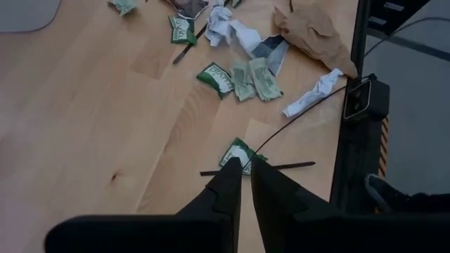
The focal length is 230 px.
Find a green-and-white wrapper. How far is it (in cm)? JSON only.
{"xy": [214, 76], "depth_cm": 29.5}
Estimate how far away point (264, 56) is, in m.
0.316
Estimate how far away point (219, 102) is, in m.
0.293
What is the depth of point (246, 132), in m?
0.283
